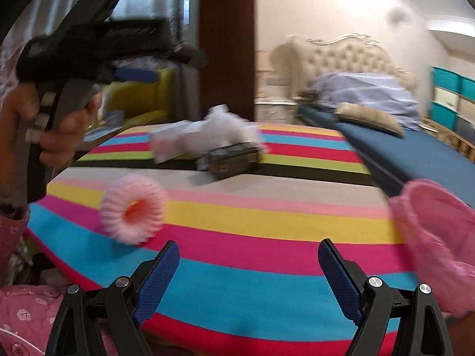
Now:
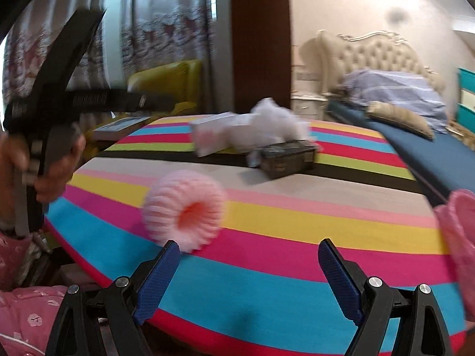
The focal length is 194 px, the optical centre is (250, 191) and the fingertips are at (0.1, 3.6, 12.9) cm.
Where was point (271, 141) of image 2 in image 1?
[218, 145]
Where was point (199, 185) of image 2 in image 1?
[141, 185]
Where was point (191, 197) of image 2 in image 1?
[133, 195]
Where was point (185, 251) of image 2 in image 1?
[134, 243]
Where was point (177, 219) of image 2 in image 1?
[122, 215]
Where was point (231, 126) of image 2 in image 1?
[184, 133]
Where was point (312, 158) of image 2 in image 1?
[256, 159]
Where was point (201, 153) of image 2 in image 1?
[159, 160]
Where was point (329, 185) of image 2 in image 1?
[273, 182]
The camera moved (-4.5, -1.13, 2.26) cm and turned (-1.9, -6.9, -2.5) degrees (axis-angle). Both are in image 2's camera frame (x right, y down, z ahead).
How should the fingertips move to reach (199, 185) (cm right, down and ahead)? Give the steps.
In image 1: (141, 185)
Lens distortion: too large to triangulate
Depth by eye ~ 16.3 cm
Right of the camera = (x - centre x) * depth / focal length = (199 - 250) * 16.3 / 194 = -4.3 cm
Down from the camera = (y - centre y) * depth / focal length = (185 - 191) * 16.3 / 194 = -0.5 cm
From the fingertips = (right, down, depth) - fingertips = (-4.3, -0.5, 16.3) - (0.1, 3.6, 12.9) = (-4.4, -4.1, 3.4) cm
Between the fingers? no
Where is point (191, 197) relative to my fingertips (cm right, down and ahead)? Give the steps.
In image 1: (133, 195)
Lens distortion: too large to triangulate
Depth by eye ~ 15.9 cm
Right of the camera ~ -5.0 cm
Down from the camera ~ 0.5 cm
From the fingertips = (right, down, depth) - fingertips = (-5.0, 0.5, 15.9) - (0.1, 3.6, 12.9) = (-5.1, -3.1, 3.0) cm
Between the fingers? no
